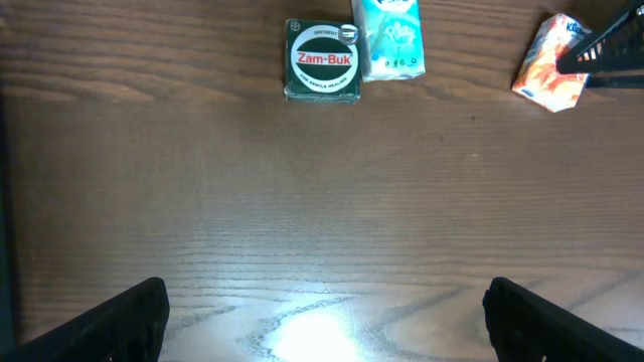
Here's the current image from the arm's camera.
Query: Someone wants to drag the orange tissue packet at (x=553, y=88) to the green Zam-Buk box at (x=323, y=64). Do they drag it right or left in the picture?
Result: left
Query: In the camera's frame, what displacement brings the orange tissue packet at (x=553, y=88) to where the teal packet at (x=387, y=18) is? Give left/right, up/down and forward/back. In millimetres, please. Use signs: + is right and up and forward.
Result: [-156, 50, -27]
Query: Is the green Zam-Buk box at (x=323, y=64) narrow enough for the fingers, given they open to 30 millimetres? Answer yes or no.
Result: No.
